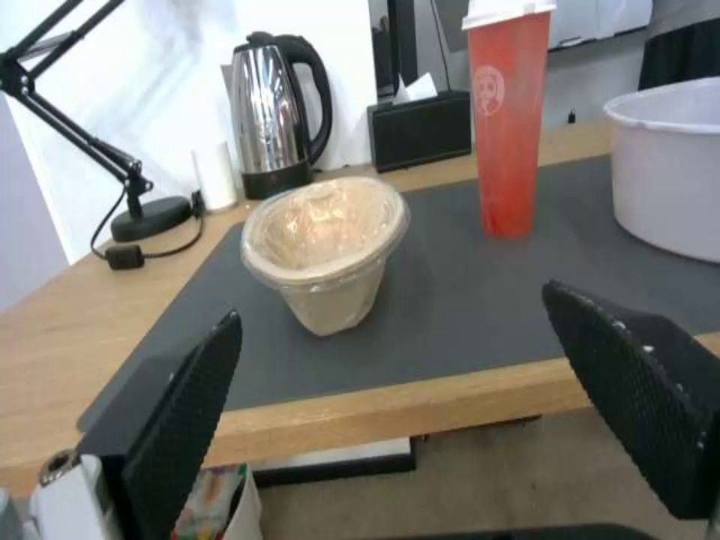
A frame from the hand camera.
I'd like the distance from the camera to the spot at x=526, y=360. Reply in plain English.
=> The camera is separated from the spot at x=526, y=360 by 25.1 centimetres.
What's the camera's distance to the spot at x=598, y=516? Reply in plain English.
=> By my estimate, the spot at x=598, y=516 is 102.4 centimetres from the camera.
Which one is more in the foreground, the spot at x=151, y=66 or the spot at x=435, y=366? Reply in plain English.
=> When the spot at x=151, y=66 and the spot at x=435, y=366 are compared by distance to the camera, the closer is the spot at x=435, y=366.
What's the depth of the spot at x=171, y=269 in this frame? Reply in plain English.
=> The spot at x=171, y=269 is at a depth of 50.8 centimetres.
In terms of distance to the camera, which is greater: the spot at x=500, y=433 or the spot at x=403, y=139? Reply in plain English.
=> Measured from the camera, the farther of the spot at x=500, y=433 and the spot at x=403, y=139 is the spot at x=500, y=433.
Based on this photo, what's the distance between the spot at x=151, y=66 and the spot at x=598, y=516? Reply in plain English.
=> The distance from the spot at x=151, y=66 to the spot at x=598, y=516 is 143.3 centimetres.
Please estimate how far the spot at x=171, y=269 lies from the spot at x=500, y=433. Reply in plain English.
=> The distance separating the spot at x=171, y=269 and the spot at x=500, y=433 is roughly 115.8 centimetres.
